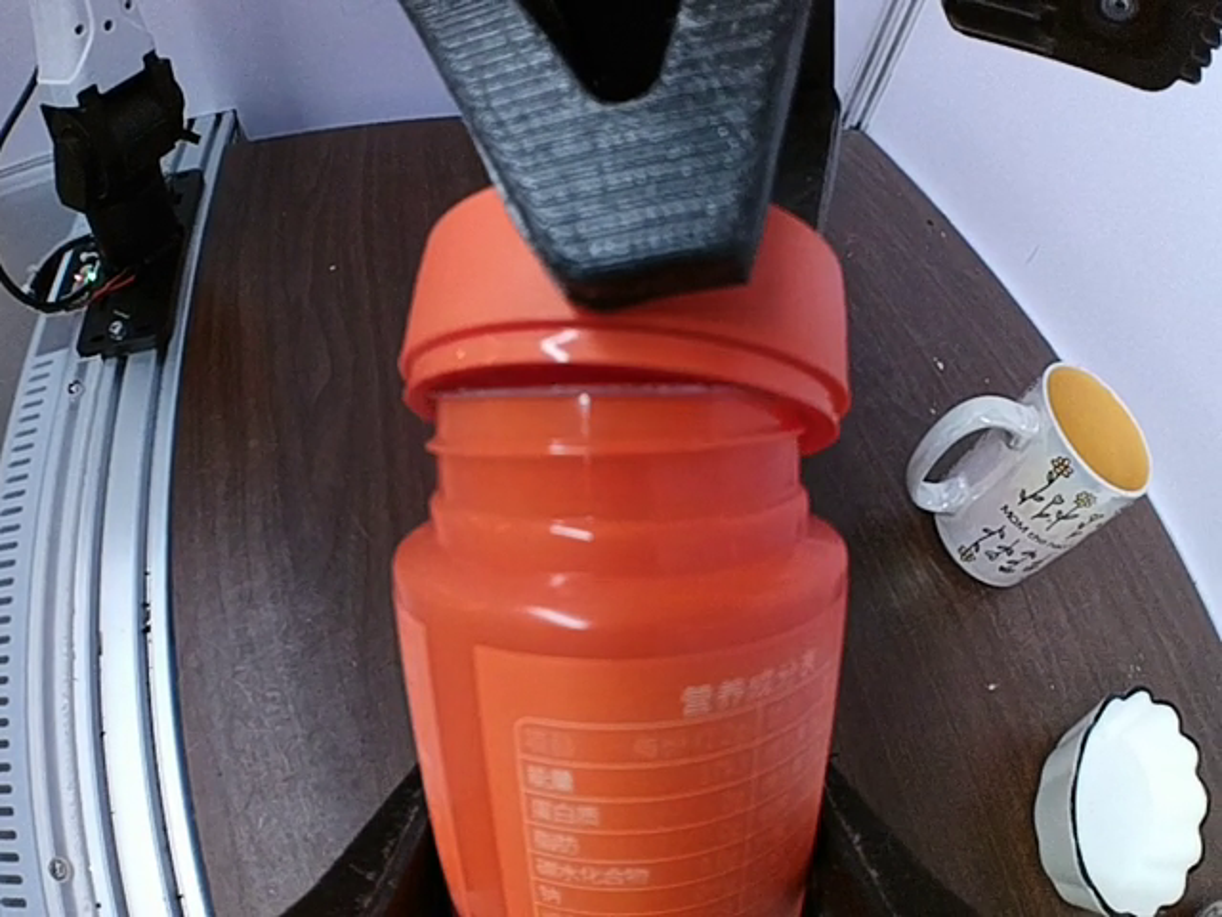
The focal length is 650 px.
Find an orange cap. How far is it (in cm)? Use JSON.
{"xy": [493, 323], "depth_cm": 5.2}
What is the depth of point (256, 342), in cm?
35.1
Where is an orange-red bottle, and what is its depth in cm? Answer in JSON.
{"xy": [621, 583], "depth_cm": 5.3}
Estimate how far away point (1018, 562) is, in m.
0.321
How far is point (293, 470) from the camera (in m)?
0.312
